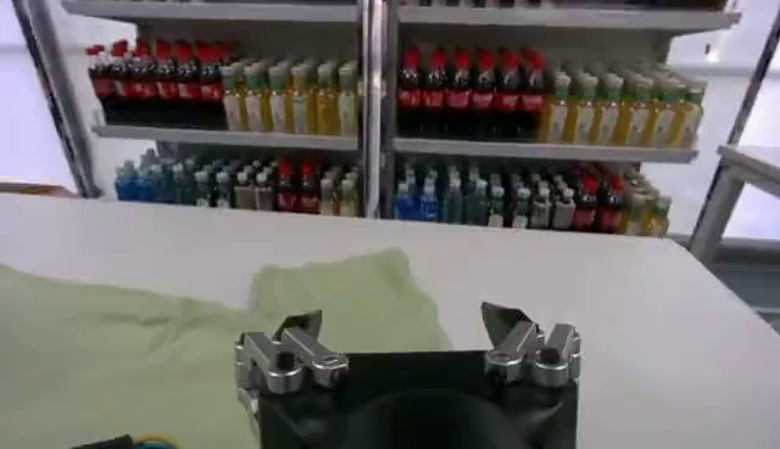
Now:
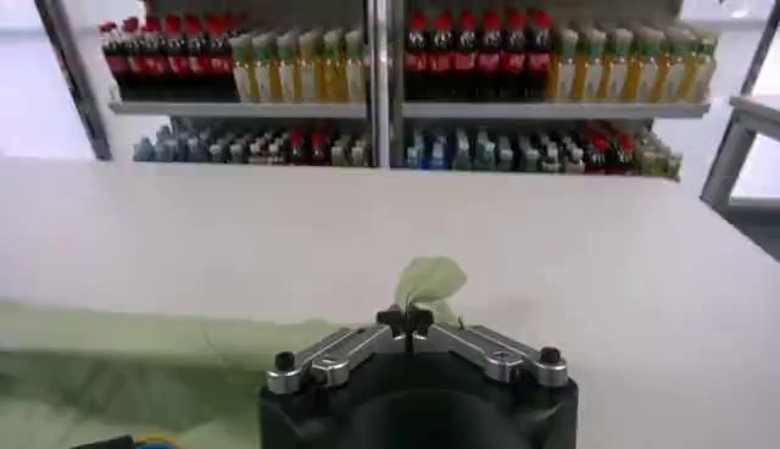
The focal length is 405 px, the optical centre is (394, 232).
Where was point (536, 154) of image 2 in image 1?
[528, 192]
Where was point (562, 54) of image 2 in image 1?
[555, 95]
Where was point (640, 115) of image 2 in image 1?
[630, 158]
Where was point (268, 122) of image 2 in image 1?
[257, 150]
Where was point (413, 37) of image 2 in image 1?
[407, 73]
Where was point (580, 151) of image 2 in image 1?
[571, 192]
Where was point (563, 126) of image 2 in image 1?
[554, 164]
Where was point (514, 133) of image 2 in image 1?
[505, 170]
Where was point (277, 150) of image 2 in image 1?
[265, 180]
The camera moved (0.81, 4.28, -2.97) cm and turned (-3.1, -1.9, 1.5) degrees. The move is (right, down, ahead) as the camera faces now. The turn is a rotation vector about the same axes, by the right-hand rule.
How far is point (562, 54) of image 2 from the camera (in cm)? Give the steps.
In image 1: (555, 95)
Lens distortion: small
With the camera's turn undone = (555, 95) rotated by (3.1, 1.9, -1.5) degrees = (570, 63)
Shift in y = 63 - 54 = 9 px, too small to triangulate
Depth: about 114.9 cm
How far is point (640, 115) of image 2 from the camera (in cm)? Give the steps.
In image 1: (630, 158)
Lens distortion: small
With the camera's turn undone = (630, 158) rotated by (3.1, 1.9, -1.5) degrees = (649, 127)
Shift in y = 127 - 115 = 12 px
Pixels from centre = 127 - 232 = -105 px
Depth = (focal length * move down - pixels from centre * move ahead) / shift = (405 * 4.28 - (-105) * (-2.97)) / 12 = (1733.4 - 311.85) / 12 = 1421.55 / 12 = 118.5 cm
